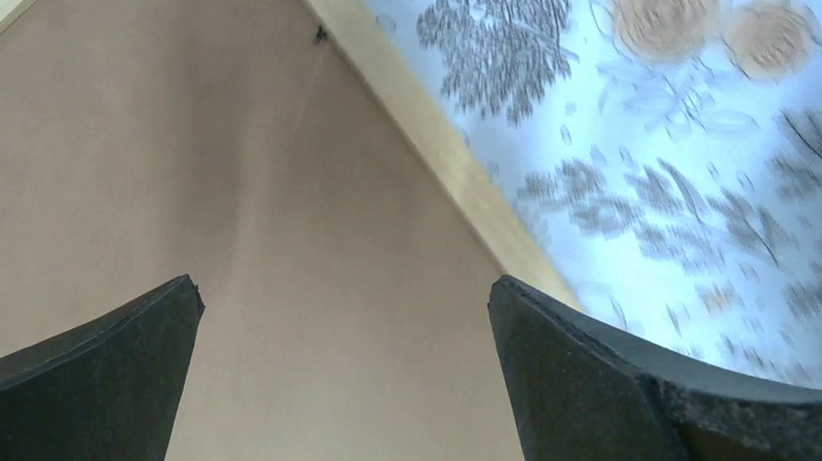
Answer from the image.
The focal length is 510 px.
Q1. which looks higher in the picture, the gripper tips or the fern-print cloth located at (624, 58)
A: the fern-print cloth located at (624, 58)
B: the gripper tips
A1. A

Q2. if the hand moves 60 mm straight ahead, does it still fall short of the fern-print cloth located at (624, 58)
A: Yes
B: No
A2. A

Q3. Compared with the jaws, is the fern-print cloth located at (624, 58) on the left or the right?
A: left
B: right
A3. B

